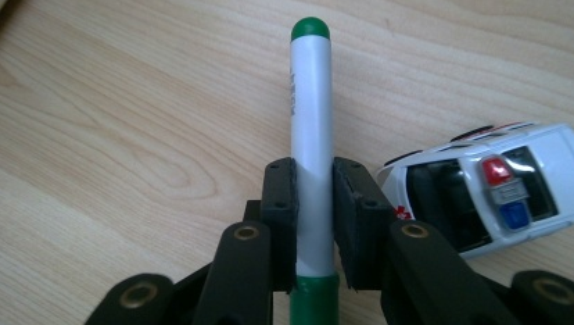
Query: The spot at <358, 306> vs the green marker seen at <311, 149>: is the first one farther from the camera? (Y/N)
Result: Y
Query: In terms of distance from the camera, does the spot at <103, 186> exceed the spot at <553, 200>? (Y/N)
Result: Y
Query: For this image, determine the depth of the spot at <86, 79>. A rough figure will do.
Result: approx. 146 millimetres
